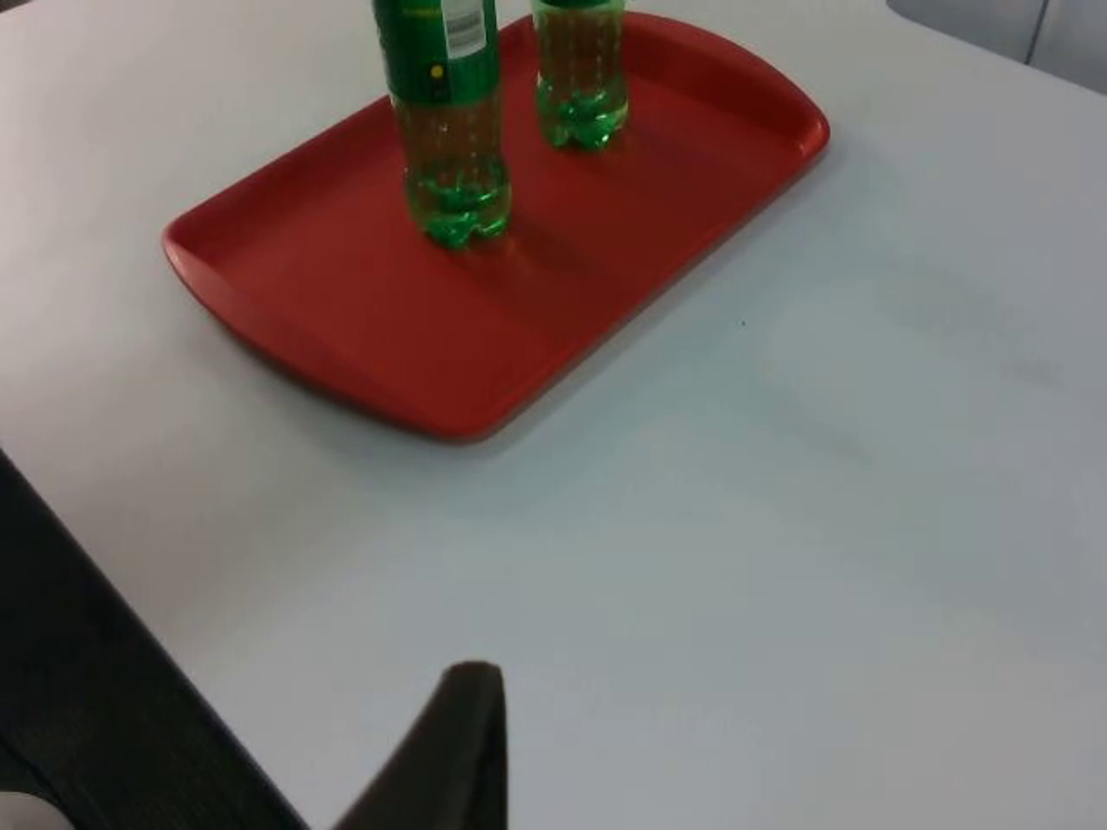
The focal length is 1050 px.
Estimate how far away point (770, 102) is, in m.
0.679
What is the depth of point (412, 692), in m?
0.432
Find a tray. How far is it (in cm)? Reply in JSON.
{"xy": [308, 258], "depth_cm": 62.1}
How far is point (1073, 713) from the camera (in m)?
0.416
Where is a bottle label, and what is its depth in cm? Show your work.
Pixel: (440, 44)
Endpoints: (384, 51), (497, 51)
Size in the image = 497 − 384 = 113 px
Actual size ≈ 5.7 cm
Distance = focal length × actual size / size in the image = 1050 × 5.7 / 113 = 53.0 cm
